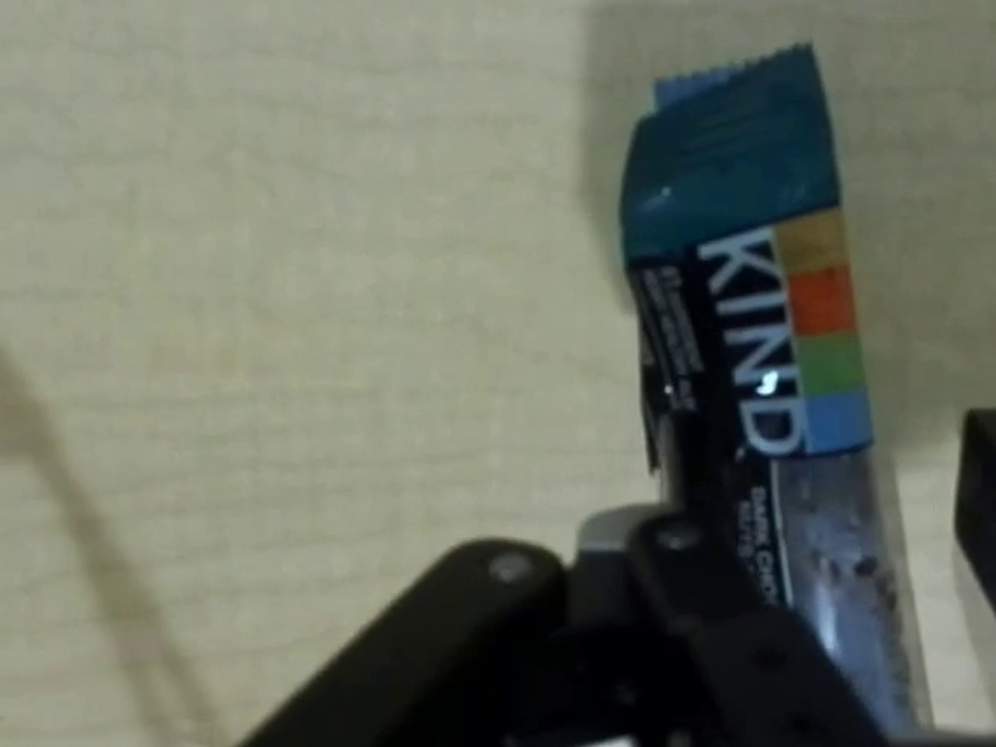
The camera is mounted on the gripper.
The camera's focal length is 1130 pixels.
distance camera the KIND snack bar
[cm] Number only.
17.9
